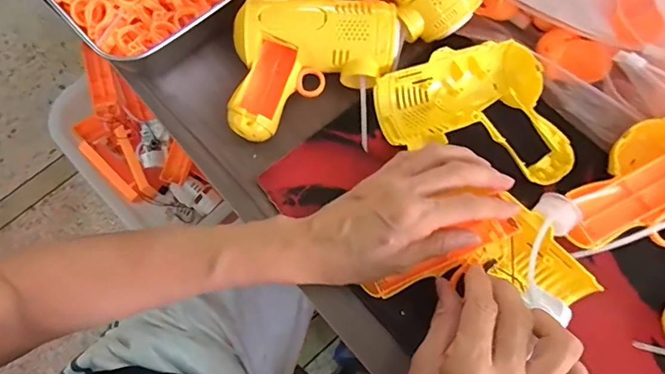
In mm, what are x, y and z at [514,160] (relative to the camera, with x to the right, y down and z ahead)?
(144, -21, 369)

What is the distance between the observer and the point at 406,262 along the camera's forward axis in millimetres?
315

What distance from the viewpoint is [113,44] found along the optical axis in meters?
0.348

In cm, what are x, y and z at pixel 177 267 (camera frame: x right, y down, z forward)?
(-10.3, 5.4, 29.3)

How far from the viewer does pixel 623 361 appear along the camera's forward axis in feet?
1.121

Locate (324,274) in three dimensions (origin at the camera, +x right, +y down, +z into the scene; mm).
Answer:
(-6, 61, 311)

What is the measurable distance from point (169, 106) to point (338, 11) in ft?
0.543

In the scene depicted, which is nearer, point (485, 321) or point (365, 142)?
point (485, 321)

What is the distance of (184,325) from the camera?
44.1cm

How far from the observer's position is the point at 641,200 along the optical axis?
35.3 centimetres

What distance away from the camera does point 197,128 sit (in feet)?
1.273

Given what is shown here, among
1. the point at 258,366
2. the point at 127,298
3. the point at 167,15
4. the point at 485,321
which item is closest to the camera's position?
the point at 485,321

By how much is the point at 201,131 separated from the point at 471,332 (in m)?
0.266

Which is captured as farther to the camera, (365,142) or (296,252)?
(365,142)

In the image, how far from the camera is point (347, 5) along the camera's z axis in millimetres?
360

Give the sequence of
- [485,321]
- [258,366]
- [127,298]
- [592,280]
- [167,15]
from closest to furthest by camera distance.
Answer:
[485,321], [127,298], [592,280], [167,15], [258,366]

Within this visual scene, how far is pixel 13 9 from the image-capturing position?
1187 mm

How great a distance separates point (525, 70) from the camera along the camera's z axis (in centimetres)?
38.2

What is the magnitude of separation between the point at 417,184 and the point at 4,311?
10.23 inches

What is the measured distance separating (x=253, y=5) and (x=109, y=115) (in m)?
0.368

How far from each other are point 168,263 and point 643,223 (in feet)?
1.123

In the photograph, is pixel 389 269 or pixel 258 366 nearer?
pixel 389 269

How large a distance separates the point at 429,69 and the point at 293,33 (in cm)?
11.7
